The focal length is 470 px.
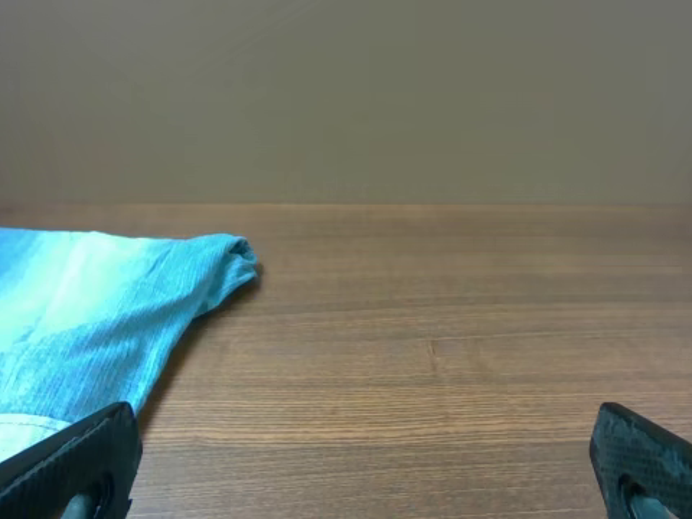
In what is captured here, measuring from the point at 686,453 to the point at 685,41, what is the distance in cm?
62.2

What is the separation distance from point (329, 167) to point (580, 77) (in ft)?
1.047

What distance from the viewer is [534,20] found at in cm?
50.4

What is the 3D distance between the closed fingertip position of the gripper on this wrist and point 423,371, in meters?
0.264

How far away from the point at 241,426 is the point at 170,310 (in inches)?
4.33

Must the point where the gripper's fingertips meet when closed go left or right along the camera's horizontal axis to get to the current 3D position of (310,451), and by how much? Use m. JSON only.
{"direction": "left", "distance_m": 0.026}

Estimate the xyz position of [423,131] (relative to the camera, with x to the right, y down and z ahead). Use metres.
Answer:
(0.096, -0.157, 0.573)

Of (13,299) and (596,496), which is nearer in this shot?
(596,496)

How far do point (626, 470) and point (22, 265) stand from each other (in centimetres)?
47.6

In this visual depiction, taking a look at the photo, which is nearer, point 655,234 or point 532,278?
point 532,278

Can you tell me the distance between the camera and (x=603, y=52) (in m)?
0.520

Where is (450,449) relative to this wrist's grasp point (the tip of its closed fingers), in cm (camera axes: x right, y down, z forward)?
(6.2, 8.5, 19.4)

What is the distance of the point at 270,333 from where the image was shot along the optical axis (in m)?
0.388

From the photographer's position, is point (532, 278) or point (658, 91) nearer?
point (532, 278)

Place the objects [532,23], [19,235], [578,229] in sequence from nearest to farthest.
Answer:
[19,235] → [532,23] → [578,229]

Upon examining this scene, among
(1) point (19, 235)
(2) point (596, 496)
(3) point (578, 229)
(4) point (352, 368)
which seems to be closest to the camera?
(2) point (596, 496)

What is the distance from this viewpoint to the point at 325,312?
41.4cm

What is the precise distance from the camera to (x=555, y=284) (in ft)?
1.481

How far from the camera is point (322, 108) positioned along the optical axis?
560 mm

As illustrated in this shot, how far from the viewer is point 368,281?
0.456 m

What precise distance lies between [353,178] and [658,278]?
36.5cm

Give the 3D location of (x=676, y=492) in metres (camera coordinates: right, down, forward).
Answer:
(0.050, 0.035, 0.067)

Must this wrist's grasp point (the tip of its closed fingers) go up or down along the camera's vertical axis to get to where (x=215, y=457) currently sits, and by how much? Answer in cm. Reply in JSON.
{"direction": "down", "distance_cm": 8.6}

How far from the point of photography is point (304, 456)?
0.286 meters

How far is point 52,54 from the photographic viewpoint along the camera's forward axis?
534 mm

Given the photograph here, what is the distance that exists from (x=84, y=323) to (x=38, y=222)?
30.8cm

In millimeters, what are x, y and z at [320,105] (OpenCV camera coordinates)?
(-29, -183, 559)
